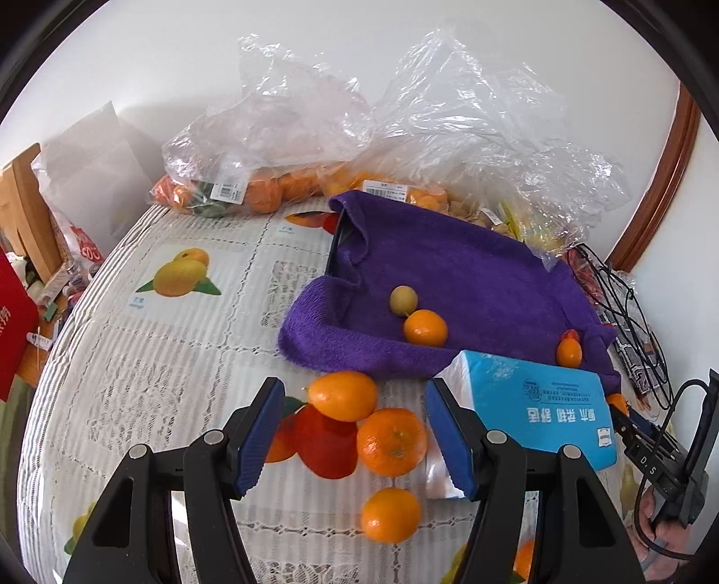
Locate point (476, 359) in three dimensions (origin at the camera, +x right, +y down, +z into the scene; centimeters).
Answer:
(7.2, 2.8, 15.1)

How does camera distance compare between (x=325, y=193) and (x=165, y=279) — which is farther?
(x=325, y=193)

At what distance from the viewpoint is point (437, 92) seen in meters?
0.161

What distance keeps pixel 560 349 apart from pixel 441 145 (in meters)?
0.254

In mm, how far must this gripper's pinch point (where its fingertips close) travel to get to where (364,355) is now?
42

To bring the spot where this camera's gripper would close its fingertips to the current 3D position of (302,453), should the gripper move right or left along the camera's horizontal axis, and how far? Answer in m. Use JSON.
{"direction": "left", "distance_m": 0.032}

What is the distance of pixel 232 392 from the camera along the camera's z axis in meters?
0.166

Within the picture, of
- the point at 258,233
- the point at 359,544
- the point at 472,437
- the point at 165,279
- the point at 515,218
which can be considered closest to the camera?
the point at 472,437

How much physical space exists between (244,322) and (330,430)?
0.340 ft

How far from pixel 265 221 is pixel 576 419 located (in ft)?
1.126

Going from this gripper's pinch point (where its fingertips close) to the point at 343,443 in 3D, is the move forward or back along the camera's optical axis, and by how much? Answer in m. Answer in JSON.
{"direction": "forward", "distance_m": 0.031}

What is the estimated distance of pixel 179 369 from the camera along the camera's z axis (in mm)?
166

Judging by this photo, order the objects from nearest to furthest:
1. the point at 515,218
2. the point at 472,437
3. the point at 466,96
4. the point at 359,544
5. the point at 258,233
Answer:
the point at 472,437 < the point at 359,544 < the point at 466,96 < the point at 258,233 < the point at 515,218

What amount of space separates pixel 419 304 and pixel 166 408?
22.2cm

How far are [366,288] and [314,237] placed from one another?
3.50 inches

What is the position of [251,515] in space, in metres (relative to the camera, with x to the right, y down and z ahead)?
(-0.059, 0.117, 0.119)

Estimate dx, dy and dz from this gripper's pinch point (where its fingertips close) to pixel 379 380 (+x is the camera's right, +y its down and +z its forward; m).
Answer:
(0.018, 0.015, 0.064)

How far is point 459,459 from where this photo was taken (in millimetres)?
71

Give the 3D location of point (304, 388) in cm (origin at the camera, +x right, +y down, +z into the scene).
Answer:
(-3.4, 5.2, 17.9)

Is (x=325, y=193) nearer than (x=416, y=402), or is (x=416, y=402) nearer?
(x=416, y=402)

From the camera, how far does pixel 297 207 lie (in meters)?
0.321

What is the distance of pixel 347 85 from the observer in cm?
17.2

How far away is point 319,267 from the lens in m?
0.258

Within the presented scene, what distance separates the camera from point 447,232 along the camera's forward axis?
319 millimetres

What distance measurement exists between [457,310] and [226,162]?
27.2 cm

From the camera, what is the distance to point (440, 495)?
5.15 inches
